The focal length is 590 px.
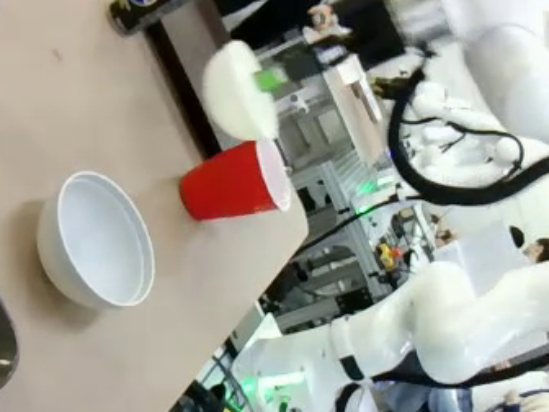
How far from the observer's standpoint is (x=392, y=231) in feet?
9.00

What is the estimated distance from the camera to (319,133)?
2.86 meters

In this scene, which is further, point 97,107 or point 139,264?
point 97,107

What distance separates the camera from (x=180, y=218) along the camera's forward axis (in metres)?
0.67

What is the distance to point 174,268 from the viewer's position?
61.9cm

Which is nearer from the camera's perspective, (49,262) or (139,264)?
(49,262)

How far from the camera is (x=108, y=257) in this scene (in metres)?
0.49

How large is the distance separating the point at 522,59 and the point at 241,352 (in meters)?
0.66

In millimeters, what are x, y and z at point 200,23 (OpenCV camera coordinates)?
(-127, -324, 1011)

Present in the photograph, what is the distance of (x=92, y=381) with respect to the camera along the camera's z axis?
432 millimetres

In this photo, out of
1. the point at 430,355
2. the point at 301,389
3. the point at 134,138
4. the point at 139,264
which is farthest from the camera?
the point at 301,389

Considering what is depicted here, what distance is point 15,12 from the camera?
1.705 feet

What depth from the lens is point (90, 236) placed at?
0.48m

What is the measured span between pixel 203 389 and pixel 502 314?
17.87 inches

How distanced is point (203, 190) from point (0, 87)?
0.27 meters

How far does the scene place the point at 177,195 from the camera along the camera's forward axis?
0.69 meters

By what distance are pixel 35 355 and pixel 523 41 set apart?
0.56m

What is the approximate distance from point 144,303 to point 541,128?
17.71 inches

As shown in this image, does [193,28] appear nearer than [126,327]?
No

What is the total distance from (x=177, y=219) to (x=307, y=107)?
2.16 m

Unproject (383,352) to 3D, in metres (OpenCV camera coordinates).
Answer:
(0.177, 0.232, 0.923)

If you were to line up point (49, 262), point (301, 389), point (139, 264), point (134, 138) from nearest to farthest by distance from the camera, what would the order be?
point (49, 262) → point (139, 264) → point (134, 138) → point (301, 389)

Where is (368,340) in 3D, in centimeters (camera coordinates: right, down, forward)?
(15.4, 21.6, 93.7)
